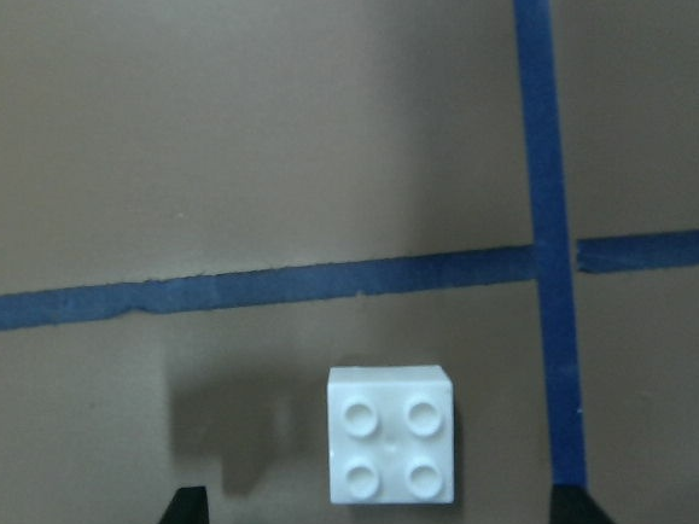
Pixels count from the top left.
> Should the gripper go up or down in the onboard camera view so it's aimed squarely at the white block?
Move up in the image.
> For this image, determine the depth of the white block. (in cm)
Depth: 15 centimetres.
